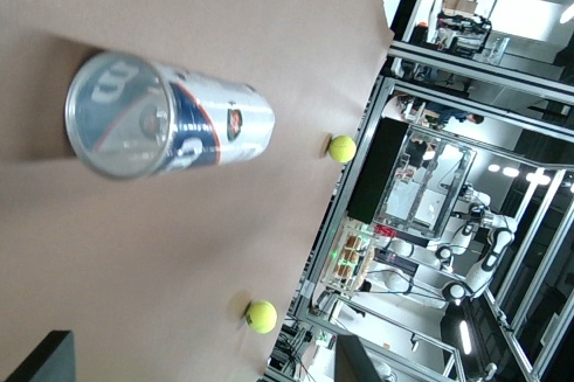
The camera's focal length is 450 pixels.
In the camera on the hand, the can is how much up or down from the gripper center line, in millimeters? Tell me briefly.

That's 95mm up, gripper frame.

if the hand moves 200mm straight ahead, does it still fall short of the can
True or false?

false

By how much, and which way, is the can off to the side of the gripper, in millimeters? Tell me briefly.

Something like 43mm to the left.

